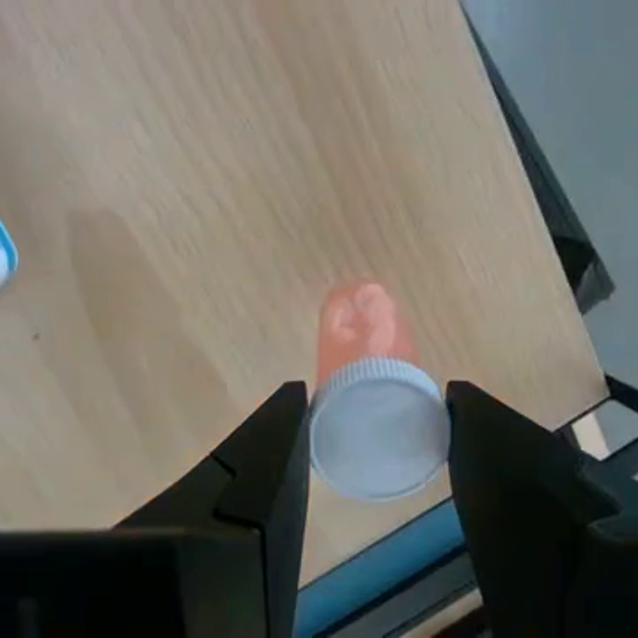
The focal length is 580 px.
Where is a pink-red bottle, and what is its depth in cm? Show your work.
Pixel: (381, 419)
Opposite edges: (316, 389), (438, 389)
Size in pixels = 438 - 316 = 122 px
True size ~ 2.1 cm
Distance from the camera = focal length * true size / size in pixels = 580 * 2.1 / 122 = 10.0 cm
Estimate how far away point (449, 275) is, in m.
0.187
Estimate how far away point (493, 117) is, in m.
0.179
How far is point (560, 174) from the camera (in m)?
1.245
